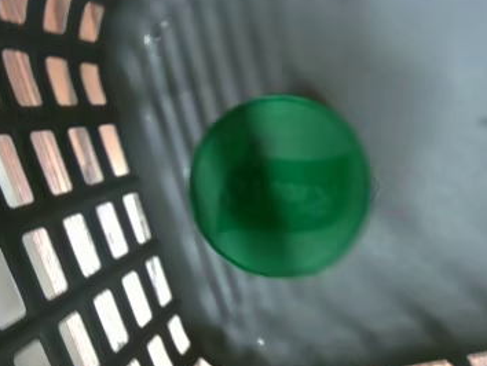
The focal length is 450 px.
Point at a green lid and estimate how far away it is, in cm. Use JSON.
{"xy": [279, 175], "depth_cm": 15.5}
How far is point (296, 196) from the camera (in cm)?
15.6
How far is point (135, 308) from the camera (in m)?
0.21
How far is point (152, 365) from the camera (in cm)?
21.6
